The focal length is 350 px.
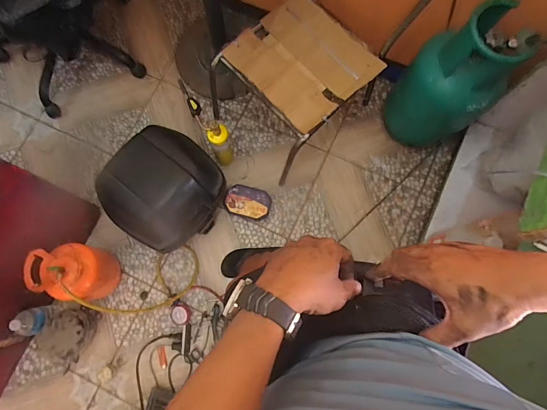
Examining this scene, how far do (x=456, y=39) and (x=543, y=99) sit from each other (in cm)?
29.5

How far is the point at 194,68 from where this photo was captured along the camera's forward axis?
1.525 metres

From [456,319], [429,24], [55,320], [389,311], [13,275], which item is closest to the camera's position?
[456,319]

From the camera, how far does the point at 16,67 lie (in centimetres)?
148.5

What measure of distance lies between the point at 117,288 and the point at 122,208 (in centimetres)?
37.2

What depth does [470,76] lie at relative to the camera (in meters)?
1.076

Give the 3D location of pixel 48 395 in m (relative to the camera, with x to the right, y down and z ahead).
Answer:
(-0.820, 0.693, 1.219)

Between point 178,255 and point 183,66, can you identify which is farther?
point 183,66

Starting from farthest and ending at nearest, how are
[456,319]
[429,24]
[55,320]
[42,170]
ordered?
[42,170] → [429,24] → [55,320] → [456,319]

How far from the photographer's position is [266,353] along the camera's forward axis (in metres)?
0.309

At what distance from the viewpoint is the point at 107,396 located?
1.222 metres

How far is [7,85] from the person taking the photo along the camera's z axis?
1.492 metres

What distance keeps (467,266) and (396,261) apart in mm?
66

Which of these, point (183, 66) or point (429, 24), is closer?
point (429, 24)

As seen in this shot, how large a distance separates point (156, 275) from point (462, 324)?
3.876 ft

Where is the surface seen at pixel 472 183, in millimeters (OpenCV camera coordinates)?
(711, -79, 1334)

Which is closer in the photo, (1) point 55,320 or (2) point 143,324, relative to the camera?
(1) point 55,320

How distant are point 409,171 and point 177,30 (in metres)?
1.178

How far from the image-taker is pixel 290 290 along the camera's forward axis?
339mm

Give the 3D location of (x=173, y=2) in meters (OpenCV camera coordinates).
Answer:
(-0.466, -0.944, 1.605)

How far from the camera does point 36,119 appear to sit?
1524 millimetres

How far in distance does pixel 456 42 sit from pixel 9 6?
132.1cm

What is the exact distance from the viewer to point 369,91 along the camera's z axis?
1.419 meters
